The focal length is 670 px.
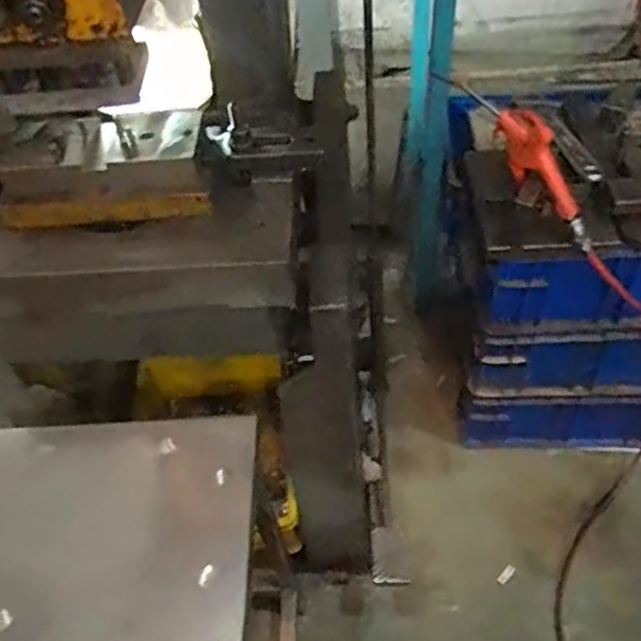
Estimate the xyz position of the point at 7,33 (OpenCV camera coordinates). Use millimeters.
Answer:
(-217, -198, 463)

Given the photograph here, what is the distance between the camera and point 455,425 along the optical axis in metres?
1.220

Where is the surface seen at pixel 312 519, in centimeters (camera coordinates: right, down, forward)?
(-1.3, 31.3, 105.2)

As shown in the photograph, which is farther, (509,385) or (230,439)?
(509,385)

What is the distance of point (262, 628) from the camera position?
1.035 m

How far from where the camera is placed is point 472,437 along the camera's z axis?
1.178 meters

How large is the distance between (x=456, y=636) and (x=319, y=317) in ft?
1.964

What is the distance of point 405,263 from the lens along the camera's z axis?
1.488m

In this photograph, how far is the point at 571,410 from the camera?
1.107 m

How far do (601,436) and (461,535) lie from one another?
30.0 cm

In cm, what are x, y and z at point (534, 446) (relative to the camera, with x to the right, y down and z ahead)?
(37.8, 22.2, 118.2)

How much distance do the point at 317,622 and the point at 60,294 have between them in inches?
27.99

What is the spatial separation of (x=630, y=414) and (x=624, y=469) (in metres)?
0.099

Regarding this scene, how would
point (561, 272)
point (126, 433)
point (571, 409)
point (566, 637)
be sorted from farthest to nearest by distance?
point (571, 409) → point (566, 637) → point (561, 272) → point (126, 433)

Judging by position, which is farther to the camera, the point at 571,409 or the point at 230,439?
the point at 571,409

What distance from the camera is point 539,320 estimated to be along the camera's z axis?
92.1 centimetres

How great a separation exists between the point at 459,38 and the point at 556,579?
127.4 cm

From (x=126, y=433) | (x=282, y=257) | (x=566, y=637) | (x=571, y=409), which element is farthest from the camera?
(x=571, y=409)

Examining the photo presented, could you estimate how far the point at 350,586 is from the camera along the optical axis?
1.115 metres

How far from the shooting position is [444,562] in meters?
1.093

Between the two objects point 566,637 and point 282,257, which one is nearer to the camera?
point 282,257

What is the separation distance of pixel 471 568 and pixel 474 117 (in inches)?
27.76

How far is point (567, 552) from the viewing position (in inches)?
42.40
